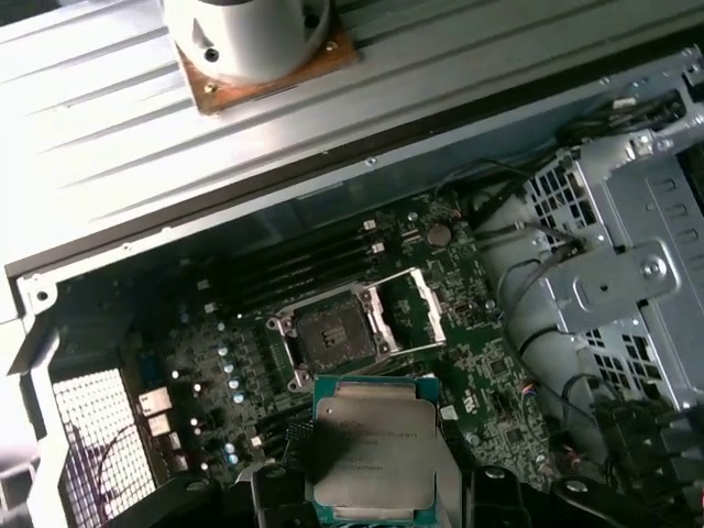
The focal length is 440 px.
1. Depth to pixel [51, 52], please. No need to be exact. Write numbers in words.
Forty-two centimetres
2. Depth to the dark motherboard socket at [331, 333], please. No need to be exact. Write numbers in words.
Thirty-seven centimetres
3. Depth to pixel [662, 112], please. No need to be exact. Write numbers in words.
Twenty-seven centimetres
